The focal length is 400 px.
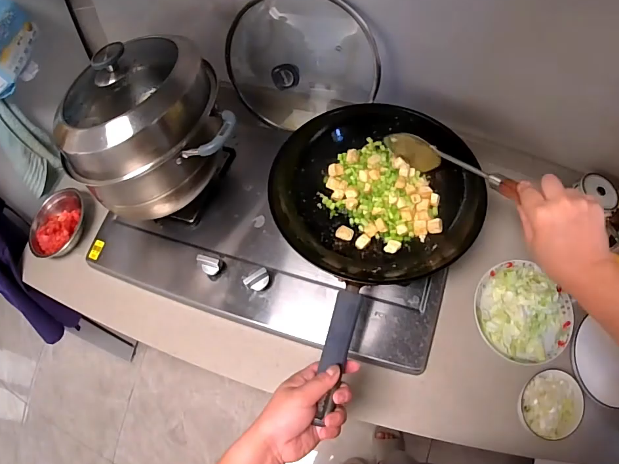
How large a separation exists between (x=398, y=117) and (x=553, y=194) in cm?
39.8

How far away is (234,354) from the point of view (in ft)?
2.145

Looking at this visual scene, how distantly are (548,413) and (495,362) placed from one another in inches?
5.09

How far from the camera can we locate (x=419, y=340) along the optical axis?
24.29 inches

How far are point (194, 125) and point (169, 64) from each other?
0.351 feet

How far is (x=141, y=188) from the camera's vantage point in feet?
2.071

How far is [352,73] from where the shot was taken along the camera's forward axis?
30.03 inches

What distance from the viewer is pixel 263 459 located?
37.4 cm

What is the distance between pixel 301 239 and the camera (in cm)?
57.4

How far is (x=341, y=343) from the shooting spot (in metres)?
0.466

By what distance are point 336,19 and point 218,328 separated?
0.707m

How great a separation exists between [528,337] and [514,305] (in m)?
0.063

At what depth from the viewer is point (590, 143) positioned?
71.3 centimetres

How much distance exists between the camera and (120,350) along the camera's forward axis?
146.3 centimetres

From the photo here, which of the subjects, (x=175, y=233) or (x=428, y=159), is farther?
(x=175, y=233)

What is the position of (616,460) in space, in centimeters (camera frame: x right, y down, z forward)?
(54.7, 42.0, 48.7)

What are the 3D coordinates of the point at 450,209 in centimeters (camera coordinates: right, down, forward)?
(23.9, -4.1, 66.1)

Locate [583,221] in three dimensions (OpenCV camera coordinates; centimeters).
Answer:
(25.1, -1.7, 31.2)

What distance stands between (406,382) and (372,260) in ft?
0.676
